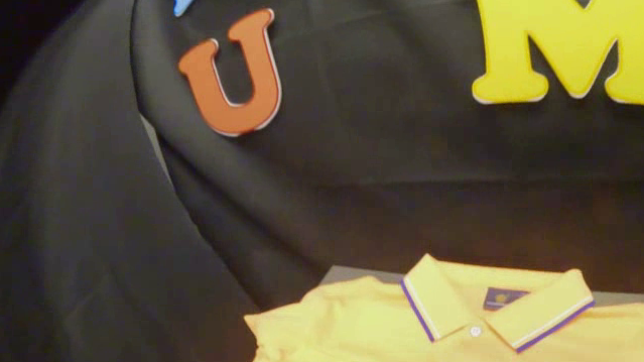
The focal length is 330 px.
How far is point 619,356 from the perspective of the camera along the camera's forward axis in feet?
0.366

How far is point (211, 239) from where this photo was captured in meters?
1.008

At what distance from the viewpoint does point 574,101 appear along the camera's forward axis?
0.370 meters

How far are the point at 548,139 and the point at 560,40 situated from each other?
19.5 centimetres

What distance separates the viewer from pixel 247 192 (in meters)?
0.867

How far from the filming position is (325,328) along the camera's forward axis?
0.807 feet

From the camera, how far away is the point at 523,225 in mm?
524

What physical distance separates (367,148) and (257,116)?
0.895 feet

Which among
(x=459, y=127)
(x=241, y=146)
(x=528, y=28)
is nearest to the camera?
(x=528, y=28)

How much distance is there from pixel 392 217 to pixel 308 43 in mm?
449

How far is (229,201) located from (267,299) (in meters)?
0.439

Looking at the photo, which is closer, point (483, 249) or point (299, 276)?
point (483, 249)

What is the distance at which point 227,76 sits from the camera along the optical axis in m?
0.689

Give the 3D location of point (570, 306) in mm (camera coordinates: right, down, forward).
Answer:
(174, 100, 164)

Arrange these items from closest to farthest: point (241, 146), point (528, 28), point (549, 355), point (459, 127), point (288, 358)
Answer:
1. point (549, 355)
2. point (288, 358)
3. point (528, 28)
4. point (459, 127)
5. point (241, 146)

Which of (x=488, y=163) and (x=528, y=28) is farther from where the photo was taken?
(x=488, y=163)

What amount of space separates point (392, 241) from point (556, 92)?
0.504 m

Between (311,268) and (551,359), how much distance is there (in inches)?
32.27

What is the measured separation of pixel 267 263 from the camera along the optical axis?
3.299 feet

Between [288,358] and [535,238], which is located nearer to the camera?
[288,358]

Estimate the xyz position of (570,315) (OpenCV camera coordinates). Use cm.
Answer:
(17.0, 10.5, 15.9)

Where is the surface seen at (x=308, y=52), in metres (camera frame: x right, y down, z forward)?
(-0.050, -0.272, 0.566)

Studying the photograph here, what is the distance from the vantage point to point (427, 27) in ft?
1.421
